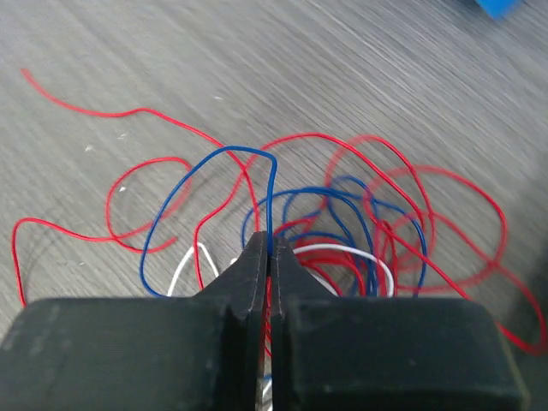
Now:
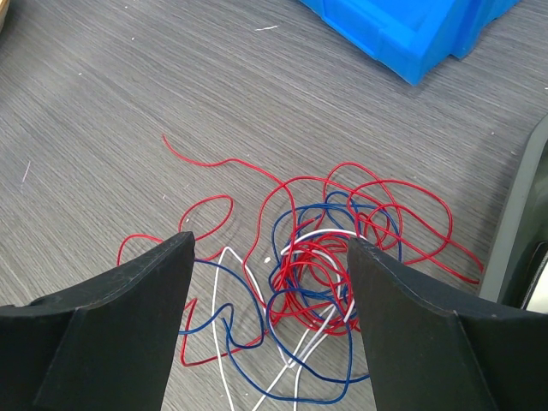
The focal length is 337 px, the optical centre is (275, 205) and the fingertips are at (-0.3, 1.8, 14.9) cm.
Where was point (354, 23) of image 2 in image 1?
out of view
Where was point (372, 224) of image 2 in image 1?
[388, 233]
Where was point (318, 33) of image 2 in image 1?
out of view
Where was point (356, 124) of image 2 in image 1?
[386, 70]
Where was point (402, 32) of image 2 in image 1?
out of view
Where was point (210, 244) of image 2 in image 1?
[156, 231]
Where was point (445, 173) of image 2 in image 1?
[505, 165]
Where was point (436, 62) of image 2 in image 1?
out of view
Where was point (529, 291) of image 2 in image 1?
out of view
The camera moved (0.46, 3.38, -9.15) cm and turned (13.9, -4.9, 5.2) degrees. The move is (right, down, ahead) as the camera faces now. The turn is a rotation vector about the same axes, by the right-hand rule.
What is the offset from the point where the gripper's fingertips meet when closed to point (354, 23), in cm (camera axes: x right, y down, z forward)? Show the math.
In image 1: out of view, so can't triangulate
Depth by eye ≈ 27.1 cm
Right of the camera ≈ 6.5 cm
Down from the camera ≈ -14.8 cm
From the fingertips = (right, down, depth) - fingertips = (6.5, -14.8, 27.1) - (-0.3, 1.8, 14.9) = (6.8, -16.6, 12.2) cm
Between the fingers? no
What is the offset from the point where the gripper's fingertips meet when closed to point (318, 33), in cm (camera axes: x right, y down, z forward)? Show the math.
In image 1: out of view, so can't triangulate
Depth by eye ≈ 32.9 cm
Right of the camera = (x - centre x) × depth / focal length = (318 - 275) × 32.9 / 337 = 4.2 cm
Down from the camera = (y - centre y) × depth / focal length = (33 - 205) × 32.9 / 337 = -16.8 cm
From the fingertips = (right, down, depth) - fingertips = (4.2, -16.8, 32.9) - (-0.3, 1.8, 14.9) = (4.5, -18.6, 18.0) cm
Between the fingers? no
